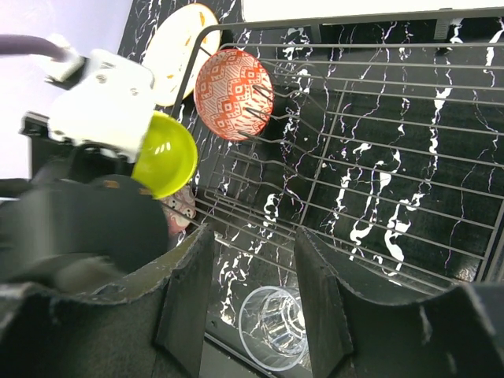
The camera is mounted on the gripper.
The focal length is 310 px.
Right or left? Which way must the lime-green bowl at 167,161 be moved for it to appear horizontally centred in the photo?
right
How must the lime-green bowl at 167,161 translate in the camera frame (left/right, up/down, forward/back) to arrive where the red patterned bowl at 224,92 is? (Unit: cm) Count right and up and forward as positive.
[6.3, 10.9, 7.5]
